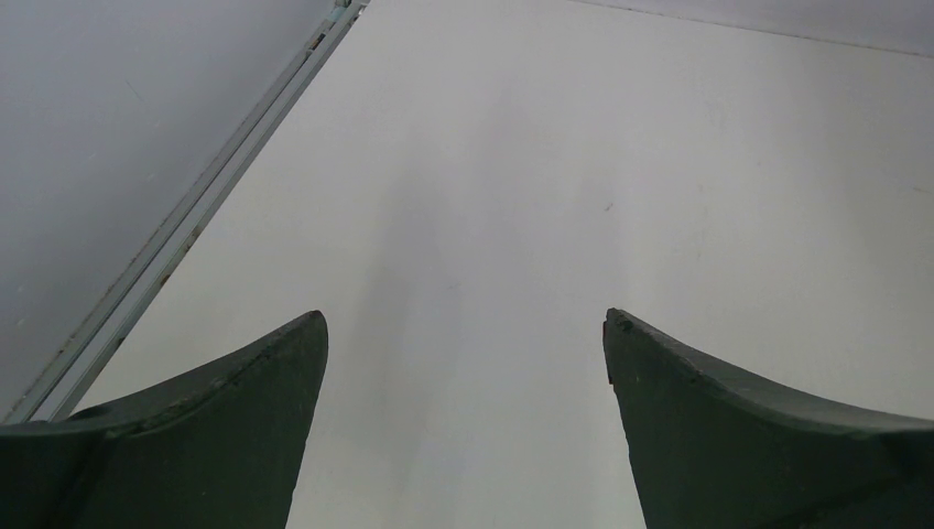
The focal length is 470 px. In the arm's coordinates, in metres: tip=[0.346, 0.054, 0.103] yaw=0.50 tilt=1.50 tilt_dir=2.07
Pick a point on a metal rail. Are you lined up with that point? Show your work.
Metal rail: pixel (187, 220)
Spot straight below the gripper: (462, 422)
Error right in the picture ≈ -0.194 m
Error up in the picture ≈ 0.146 m
Picture right, in the arm's axes = (cos(yaw), sin(yaw)) = (cos(0.50), sin(0.50)) = (0.878, 0.479)
Picture up, in the arm's axes = (-sin(yaw), cos(yaw)) = (-0.479, 0.878)
Move = error right · picture right + error up · picture up = -0.194 · (0.878, 0.479) + 0.146 · (-0.479, 0.878) = (-0.240, 0.035) m
Target = tip + move = (0.346, 0.054) + (-0.240, 0.035) = (0.106, 0.089) m
Distance to move = √((-0.240)² + 0.035²) = 0.243 m
Lined up (within 0.02 m)? 0.243 ≥ 0.02, so no
